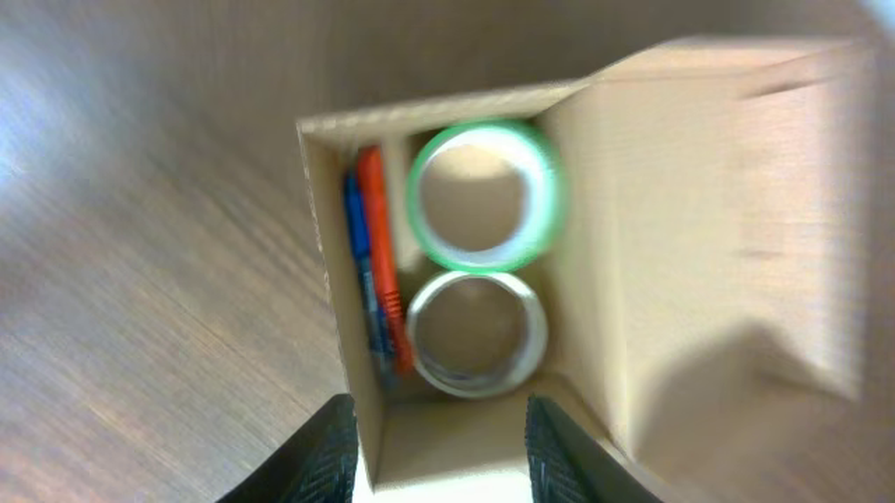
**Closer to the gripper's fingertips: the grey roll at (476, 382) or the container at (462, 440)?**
the container

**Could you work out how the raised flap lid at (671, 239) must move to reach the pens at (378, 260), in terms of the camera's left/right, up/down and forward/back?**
left 168 millimetres / down 13 millimetres / forward 59 millimetres

